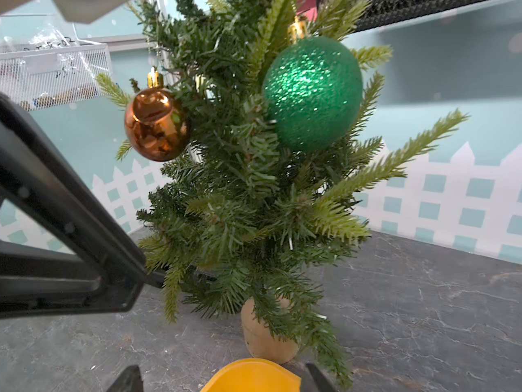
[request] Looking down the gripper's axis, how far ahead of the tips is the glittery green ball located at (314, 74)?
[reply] 10.5 cm
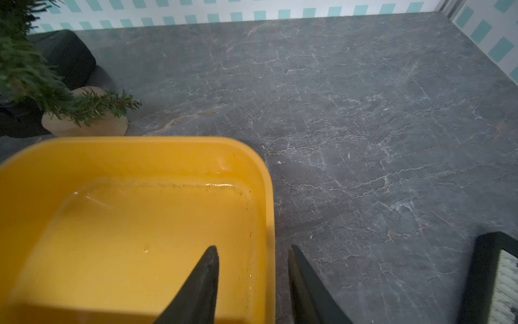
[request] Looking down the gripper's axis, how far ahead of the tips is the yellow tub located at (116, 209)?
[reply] 9.2 cm
